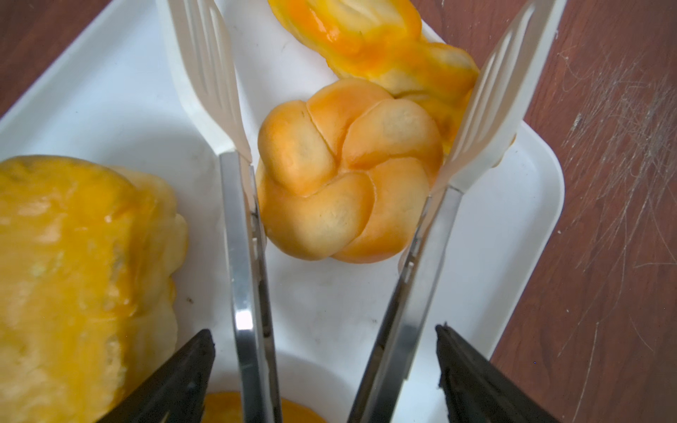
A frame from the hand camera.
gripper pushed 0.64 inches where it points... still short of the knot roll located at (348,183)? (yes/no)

yes

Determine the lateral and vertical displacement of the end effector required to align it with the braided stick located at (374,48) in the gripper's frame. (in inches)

Go 0.9 inches right and 4.0 inches up.

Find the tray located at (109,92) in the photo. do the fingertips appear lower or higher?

The fingertips are lower in the photo.

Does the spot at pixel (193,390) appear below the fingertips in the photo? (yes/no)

Yes.

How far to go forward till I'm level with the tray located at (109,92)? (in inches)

Around 2.5 inches forward.

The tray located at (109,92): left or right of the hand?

Looks like left.

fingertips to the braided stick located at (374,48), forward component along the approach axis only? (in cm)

Still 7.6 centimeters.

